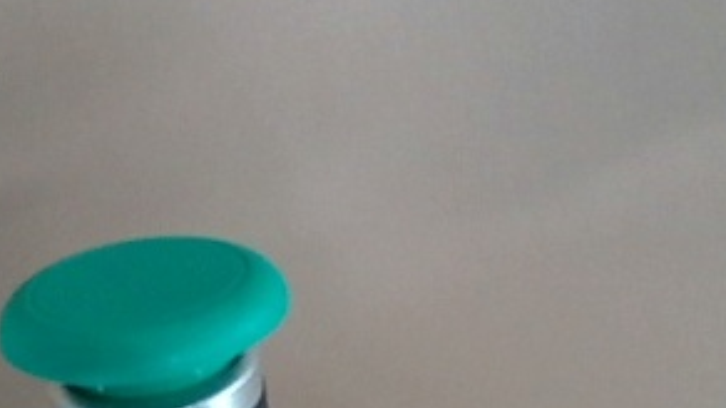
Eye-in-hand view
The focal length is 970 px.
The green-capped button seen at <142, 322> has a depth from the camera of 0.127 metres.
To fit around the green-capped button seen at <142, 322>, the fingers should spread 0.036 metres.
